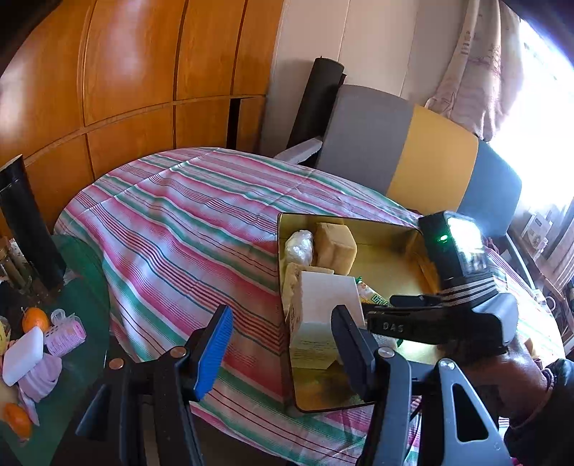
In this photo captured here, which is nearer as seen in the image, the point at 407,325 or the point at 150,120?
the point at 407,325

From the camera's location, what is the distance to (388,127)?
0.829 meters

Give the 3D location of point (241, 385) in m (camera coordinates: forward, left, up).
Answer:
(0.191, 0.041, -0.136)

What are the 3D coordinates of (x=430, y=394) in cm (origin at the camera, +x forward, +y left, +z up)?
(5.5, -5.6, -5.4)

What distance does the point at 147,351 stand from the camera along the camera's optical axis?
198 millimetres

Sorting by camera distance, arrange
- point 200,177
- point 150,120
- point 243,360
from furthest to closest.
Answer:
point 150,120
point 200,177
point 243,360

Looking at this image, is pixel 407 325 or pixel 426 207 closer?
pixel 407 325

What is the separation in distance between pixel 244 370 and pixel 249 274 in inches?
5.40

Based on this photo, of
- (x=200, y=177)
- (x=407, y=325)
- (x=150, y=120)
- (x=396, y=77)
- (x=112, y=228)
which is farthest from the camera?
(x=396, y=77)

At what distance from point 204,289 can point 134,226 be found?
0.671 feet

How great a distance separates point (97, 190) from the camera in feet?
1.369

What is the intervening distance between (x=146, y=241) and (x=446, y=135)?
1.201 metres

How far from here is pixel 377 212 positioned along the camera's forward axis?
1.621 ft

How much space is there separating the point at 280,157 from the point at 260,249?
19.38 inches

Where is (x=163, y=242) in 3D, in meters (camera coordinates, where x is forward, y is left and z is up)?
(0.316, 0.189, 0.013)

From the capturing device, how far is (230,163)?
0.583 m

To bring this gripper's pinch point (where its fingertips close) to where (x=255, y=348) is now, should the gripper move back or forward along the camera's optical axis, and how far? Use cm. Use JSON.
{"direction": "forward", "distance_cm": 9.3}

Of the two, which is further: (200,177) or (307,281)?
(200,177)

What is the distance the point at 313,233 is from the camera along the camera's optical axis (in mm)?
355

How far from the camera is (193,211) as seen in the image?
15.61 inches

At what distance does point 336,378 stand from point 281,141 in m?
1.446

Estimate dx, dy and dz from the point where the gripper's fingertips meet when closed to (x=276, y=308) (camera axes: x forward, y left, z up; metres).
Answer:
(0.138, 0.007, -0.038)

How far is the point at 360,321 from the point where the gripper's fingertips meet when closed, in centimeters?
6.6

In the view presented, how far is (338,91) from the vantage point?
880 millimetres

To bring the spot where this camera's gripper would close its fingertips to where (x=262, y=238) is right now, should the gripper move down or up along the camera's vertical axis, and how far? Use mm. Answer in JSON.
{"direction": "up", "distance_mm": 55}

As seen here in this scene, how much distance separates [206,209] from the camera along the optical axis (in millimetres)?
406

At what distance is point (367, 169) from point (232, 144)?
742mm
